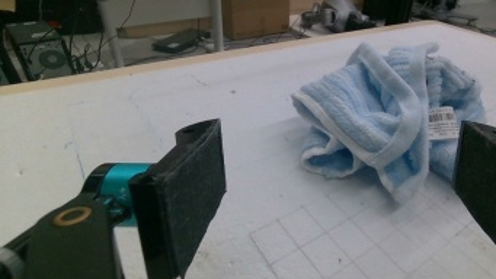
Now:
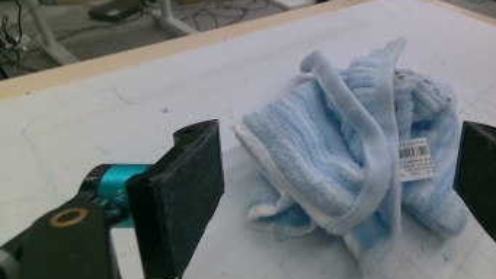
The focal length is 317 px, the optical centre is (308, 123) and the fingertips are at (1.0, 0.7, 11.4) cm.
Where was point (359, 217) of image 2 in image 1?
[394, 152]
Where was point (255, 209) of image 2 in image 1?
[308, 152]
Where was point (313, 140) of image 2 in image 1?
[358, 100]
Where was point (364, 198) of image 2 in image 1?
[398, 137]
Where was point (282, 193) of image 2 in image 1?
[331, 137]
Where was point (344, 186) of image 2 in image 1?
[382, 130]
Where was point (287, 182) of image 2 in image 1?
[336, 127]
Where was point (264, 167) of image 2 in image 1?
[317, 119]
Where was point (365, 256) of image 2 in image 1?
[398, 188]
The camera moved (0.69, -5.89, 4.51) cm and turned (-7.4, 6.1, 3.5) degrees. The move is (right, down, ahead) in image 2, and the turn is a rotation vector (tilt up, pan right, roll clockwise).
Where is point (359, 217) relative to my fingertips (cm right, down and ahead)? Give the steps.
In image 1: (394, 152)
Lens distortion: small
Corrected for the turn = (394, 152) rotated by (7.4, -6.1, -3.5) degrees = (359, 107)
Parallax in y = 107 − 217 = -110 px
Pixels from centre = 107 − 123 = -16 px
Depth = (focal length × move down − pixels from centre × move ahead) ÷ parallax = (317 × (-5.89) − (-16) × 4.51) ÷ (-110) = (-1867.13 − (-72.16)) ÷ (-110) = -1794.97 ÷ (-110) = 16.3 cm
Right of the camera = (x − centre x) × depth ÷ focal length = (359 − 308) × 16.3 ÷ 317 = 2.6 cm
Down from the camera = (y − centre y) × depth ÷ focal length = (217 − 123) × 16.3 ÷ 317 = 4.8 cm
Offset = (right, down, depth) − fingertips = (2.6, 4.8, 16.3) − (1.0, 0.7, 11.4) = (1.6, 4.1, 4.9) cm
If I closed now, would that point be between the fingertips? no
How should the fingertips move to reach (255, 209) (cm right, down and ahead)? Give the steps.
In image 1: (308, 152)
Lens distortion: small
Corrected for the turn = (308, 152) rotated by (7.4, -6.1, -3.5) degrees = (275, 112)
Parallax in y = 112 − 209 = -97 px
Pixels from centre = 112 − 123 = -11 px
Depth = (focal length × move down − pixels from centre × move ahead) ÷ parallax = (317 × (-5.89) − (-11) × 4.51) ÷ (-97) = (-1867.13 − (-49.61)) ÷ (-97) = -1817.52 ÷ (-97) = 18.7 cm
Right of the camera = (x − centre x) × depth ÷ focal length = (255 − 308) × 18.7 ÷ 317 = -3.1 cm
Down from the camera = (y − centre y) × depth ÷ focal length = (209 − 123) × 18.7 ÷ 317 = 5.1 cm
Offset = (right, down, depth) − fingertips = (-3.1, 5.1, 18.7) − (1.0, 0.7, 11.4) = (-4.1, 4.4, 7.3) cm
If I closed now, would that point be between the fingertips? no
